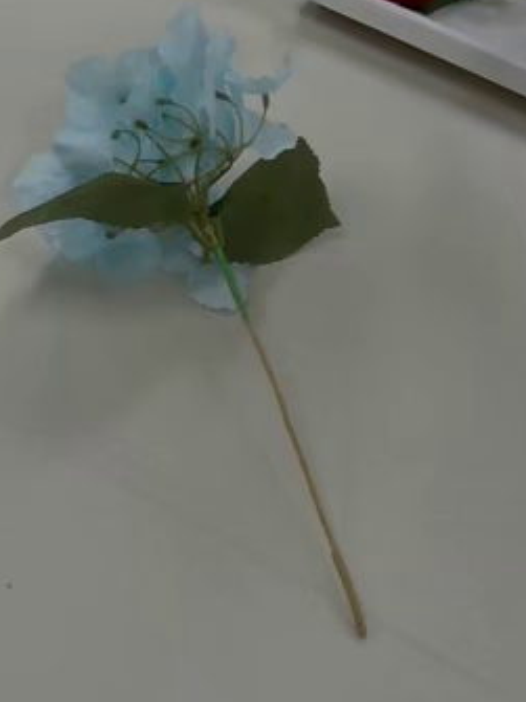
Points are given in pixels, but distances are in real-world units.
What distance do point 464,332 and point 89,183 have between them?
9.79 inches

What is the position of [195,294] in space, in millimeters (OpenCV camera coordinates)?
(-39, -33, 471)

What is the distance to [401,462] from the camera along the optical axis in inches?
17.41

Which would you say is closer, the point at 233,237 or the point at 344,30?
the point at 233,237

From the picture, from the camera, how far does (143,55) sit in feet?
1.351

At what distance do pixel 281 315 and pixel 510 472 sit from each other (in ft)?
0.495

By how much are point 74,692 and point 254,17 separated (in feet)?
1.761

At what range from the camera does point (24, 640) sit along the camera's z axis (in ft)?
1.104

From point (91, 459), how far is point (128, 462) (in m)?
0.018

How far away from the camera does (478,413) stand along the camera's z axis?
1.564 feet

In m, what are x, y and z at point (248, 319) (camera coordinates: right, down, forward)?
(-0.009, -0.018, 0.471)

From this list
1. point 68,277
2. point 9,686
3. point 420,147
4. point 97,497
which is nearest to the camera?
point 9,686

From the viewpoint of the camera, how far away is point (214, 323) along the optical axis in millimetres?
464

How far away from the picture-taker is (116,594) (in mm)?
359

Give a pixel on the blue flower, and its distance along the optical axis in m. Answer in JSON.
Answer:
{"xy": [164, 145], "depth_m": 0.418}

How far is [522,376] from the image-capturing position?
504 millimetres

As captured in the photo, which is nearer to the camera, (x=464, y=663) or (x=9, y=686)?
(x=9, y=686)

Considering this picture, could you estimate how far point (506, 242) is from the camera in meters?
0.576
